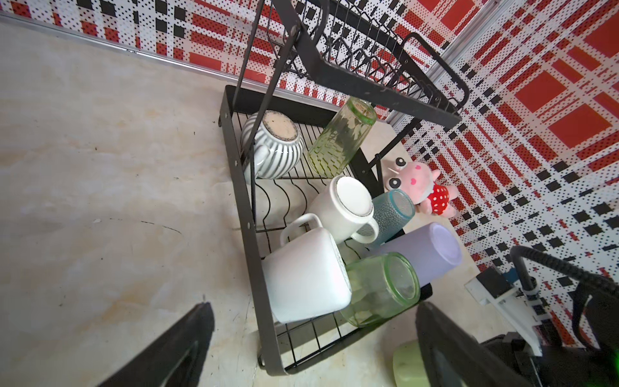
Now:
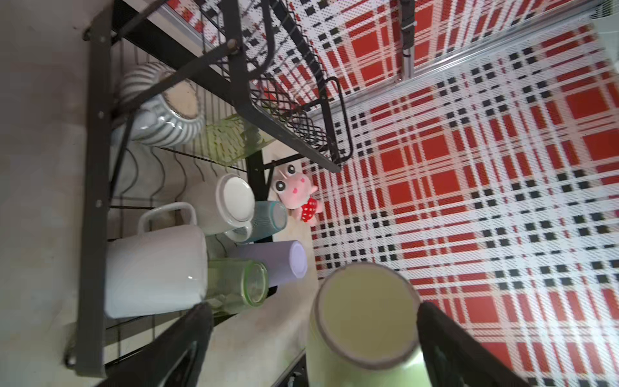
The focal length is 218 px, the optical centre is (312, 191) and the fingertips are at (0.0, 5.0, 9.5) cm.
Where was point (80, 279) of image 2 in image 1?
[252, 293]
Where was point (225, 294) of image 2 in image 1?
[372, 294]
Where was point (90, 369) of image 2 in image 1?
[275, 369]
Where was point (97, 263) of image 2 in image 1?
[258, 277]
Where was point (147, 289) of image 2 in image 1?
[298, 290]
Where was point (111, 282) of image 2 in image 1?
[272, 292]
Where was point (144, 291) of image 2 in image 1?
[297, 296]
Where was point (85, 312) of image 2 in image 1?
[261, 319]
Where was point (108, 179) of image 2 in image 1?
[249, 205]
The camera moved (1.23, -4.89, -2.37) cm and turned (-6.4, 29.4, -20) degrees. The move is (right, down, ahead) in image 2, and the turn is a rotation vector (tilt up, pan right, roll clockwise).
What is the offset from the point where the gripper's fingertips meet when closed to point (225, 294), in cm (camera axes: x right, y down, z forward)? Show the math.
Match in image 1: (372, 294)
Lens distortion: small
Without the rotation = (372, 294) rotated by (6.4, -29.4, 20) degrees = (225, 263)
Disparity in y = 263 - 294 = -31 px
Pixels from centre = 263 - 191 = 72 px
Depth = (focal length * move down - pixels from centre * move ahead) / disparity = (218 * (-4.89) - 72 * (-2.37)) / (-31) = (-1066.02 - (-170.64)) / (-31) = -895.38 / (-31) = 28.9 cm
Right of the camera ≈ -11.6 cm
Down from the camera ≈ 12.9 cm
Offset = (right, down, depth) - fingertips = (-11.6, 12.9, 28.9) - (0.0, 5.0, 9.5) = (-11.6, 7.9, 19.4) cm
Would the fingertips close on that exact spot? no
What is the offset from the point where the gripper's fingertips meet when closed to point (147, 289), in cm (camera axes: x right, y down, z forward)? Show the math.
Match in image 1: (298, 290)
Lens distortion: small
Without the rotation = (298, 290) rotated by (6.4, -29.4, 20) degrees = (138, 246)
Disparity in y = 246 - 289 = -43 px
Pixels from centre = 246 - 191 = 55 px
Depth = (focal length * move down - pixels from centre * move ahead) / disparity = (218 * (-4.89) - 55 * (-2.37)) / (-43) = (-1066.02 - (-130.35)) / (-43) = -935.67 / (-43) = 21.8 cm
Right of the camera ≈ -16.6 cm
Down from the camera ≈ 9.2 cm
Offset = (right, down, depth) - fingertips = (-16.6, 9.2, 21.8) - (0.0, 5.0, 9.5) = (-16.6, 4.2, 12.3) cm
Would the fingertips close on that exact spot? no
